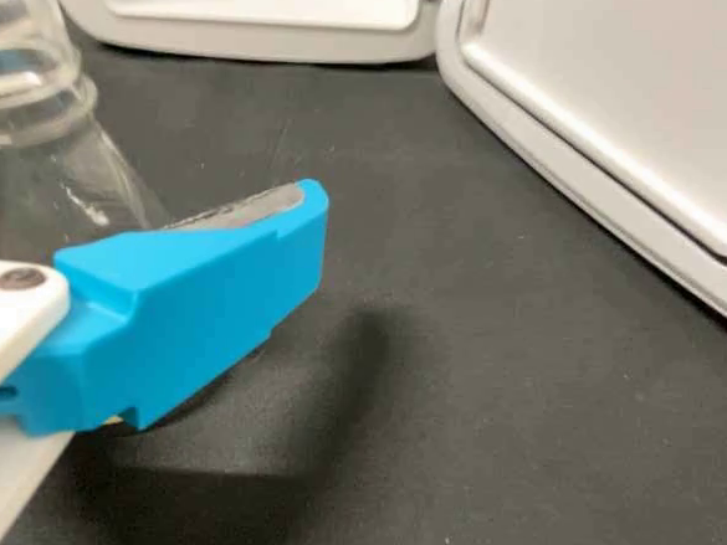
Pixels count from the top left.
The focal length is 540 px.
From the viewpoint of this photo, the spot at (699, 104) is 21 centimeters away.
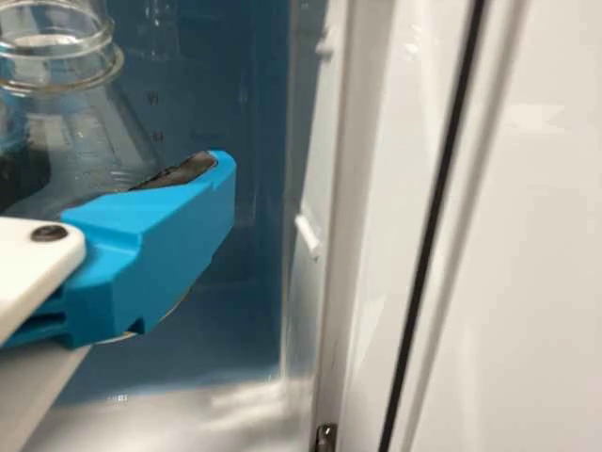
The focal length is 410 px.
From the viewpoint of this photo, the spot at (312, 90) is 18 centimeters away.
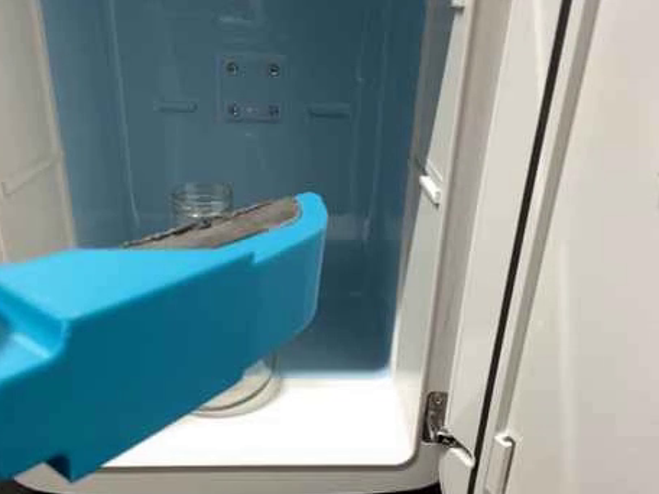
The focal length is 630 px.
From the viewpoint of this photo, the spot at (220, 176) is 50 centimeters away.
